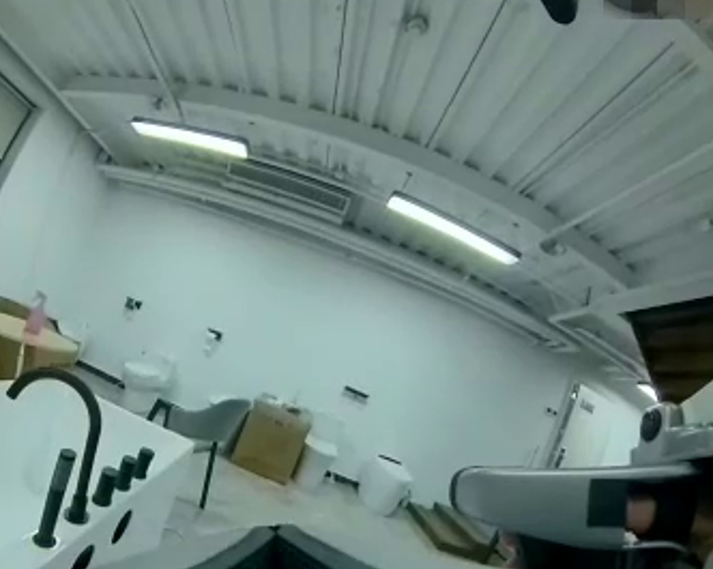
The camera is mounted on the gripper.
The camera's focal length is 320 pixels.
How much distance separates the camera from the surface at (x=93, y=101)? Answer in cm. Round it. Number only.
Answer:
259
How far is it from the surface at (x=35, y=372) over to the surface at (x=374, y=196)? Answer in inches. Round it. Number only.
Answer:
116
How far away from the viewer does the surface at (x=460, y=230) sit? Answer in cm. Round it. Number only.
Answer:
268
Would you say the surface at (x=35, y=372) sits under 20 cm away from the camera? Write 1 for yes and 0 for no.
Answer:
0
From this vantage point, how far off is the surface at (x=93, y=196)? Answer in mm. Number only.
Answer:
3284
